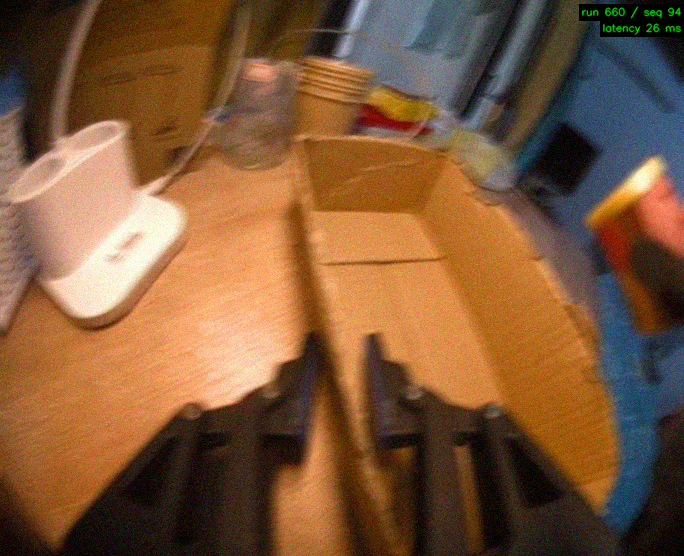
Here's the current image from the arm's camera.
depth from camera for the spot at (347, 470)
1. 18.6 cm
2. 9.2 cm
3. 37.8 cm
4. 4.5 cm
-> 2
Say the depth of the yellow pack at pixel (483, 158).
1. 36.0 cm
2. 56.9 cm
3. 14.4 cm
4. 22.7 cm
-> 1
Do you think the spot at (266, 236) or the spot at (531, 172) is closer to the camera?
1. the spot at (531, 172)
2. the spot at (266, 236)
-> 2
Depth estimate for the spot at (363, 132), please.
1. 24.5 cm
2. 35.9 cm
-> 2
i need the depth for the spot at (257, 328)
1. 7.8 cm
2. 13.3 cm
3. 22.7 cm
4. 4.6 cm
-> 2
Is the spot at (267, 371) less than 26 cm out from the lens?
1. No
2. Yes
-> 2
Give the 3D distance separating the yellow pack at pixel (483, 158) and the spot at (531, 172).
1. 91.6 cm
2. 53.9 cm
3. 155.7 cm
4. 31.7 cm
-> 1
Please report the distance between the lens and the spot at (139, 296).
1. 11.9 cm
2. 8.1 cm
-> 1
